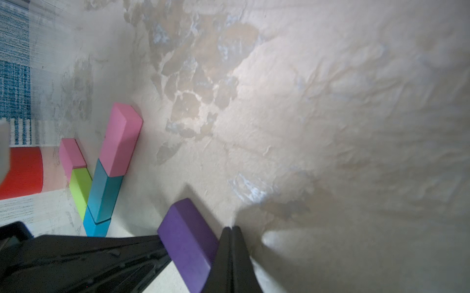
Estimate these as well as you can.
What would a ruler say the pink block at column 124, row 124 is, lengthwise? 6.6 centimetres
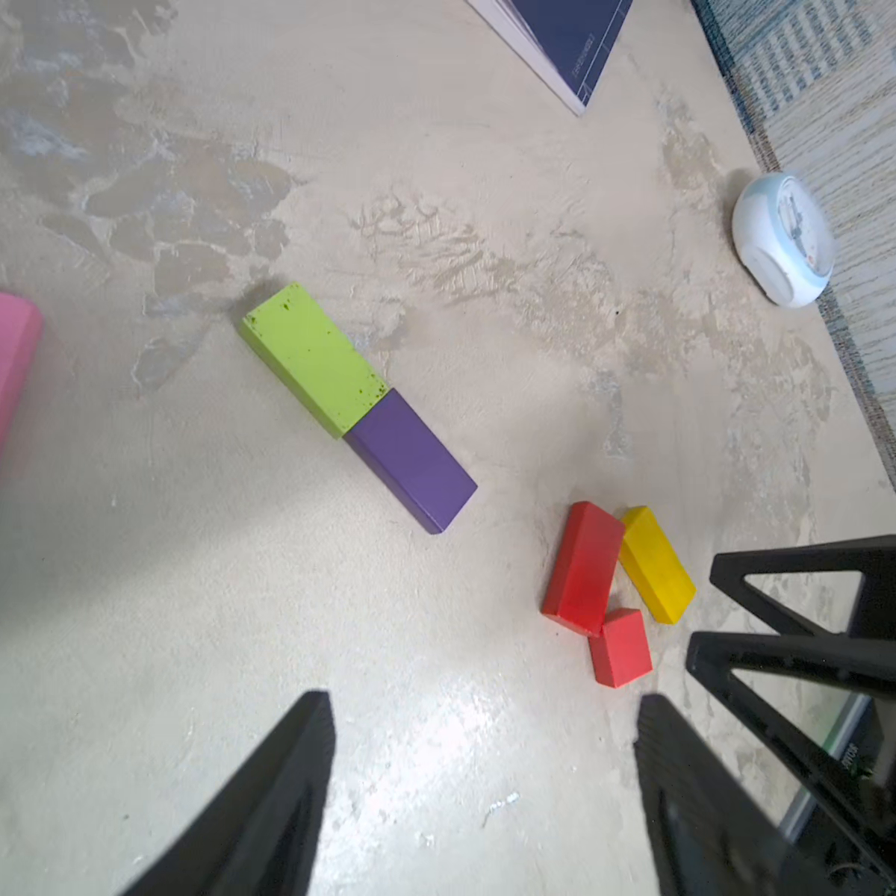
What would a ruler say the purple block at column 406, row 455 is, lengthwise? 5.9 centimetres
